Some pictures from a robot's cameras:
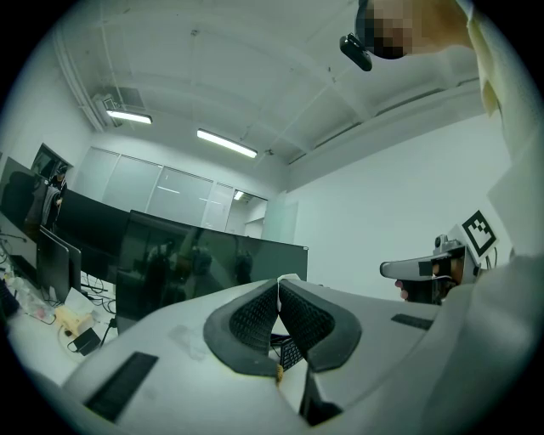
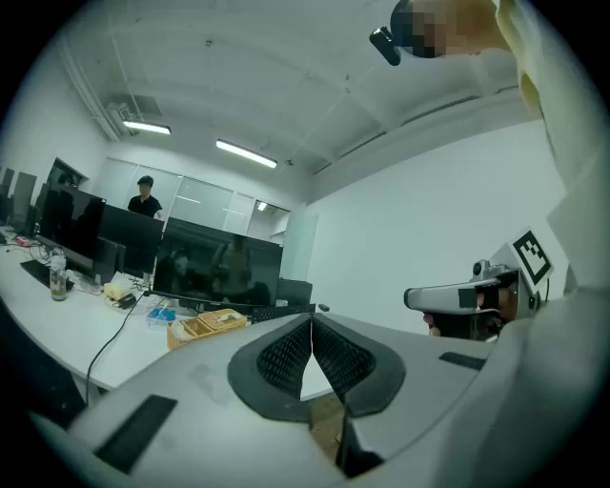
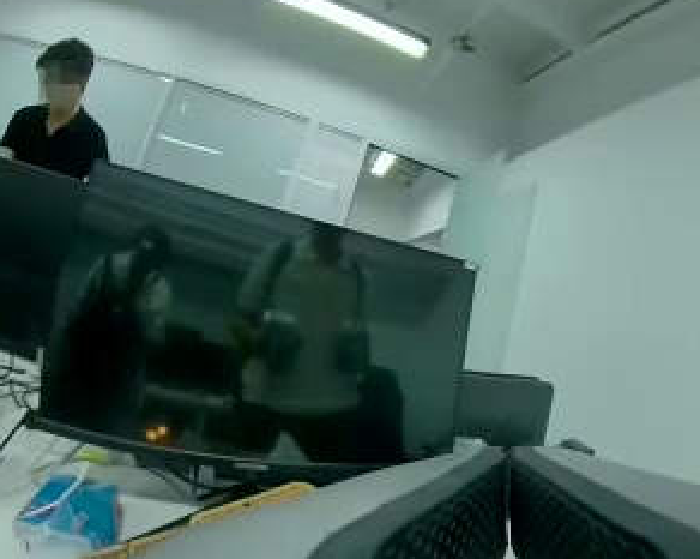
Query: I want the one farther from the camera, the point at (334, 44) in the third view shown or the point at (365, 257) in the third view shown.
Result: point at (334, 44) in the third view shown
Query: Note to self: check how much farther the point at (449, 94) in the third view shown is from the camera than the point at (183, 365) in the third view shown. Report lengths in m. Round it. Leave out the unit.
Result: 2.5
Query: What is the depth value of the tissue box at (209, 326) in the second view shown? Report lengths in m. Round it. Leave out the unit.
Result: 0.4
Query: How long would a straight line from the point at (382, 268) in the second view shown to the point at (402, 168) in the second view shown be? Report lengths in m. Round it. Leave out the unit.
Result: 1.2
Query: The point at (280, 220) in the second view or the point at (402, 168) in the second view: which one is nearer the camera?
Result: point at (402, 168) in the second view
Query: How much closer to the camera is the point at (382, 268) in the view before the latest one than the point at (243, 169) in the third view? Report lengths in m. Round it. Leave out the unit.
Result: 1.4
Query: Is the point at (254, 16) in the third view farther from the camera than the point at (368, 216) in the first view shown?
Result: Yes.
